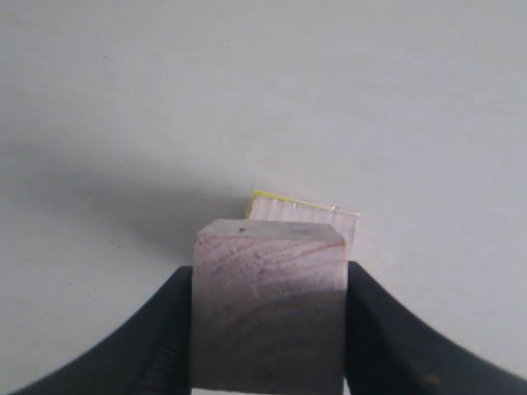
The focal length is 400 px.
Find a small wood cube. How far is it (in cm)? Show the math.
Position in the image: (269, 280)
Edge pixels: (192, 304), (344, 310)
Size in the image = √((344 − 192)² + (310 − 304)²) = 152 px
True size ≈ 3.7 cm
Distance from the camera = focal length × true size ÷ size in the image = 400 × 3.7 ÷ 152 = 9.7 cm
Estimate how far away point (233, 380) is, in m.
0.064
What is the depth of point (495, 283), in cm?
35.3
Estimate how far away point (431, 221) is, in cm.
36.6
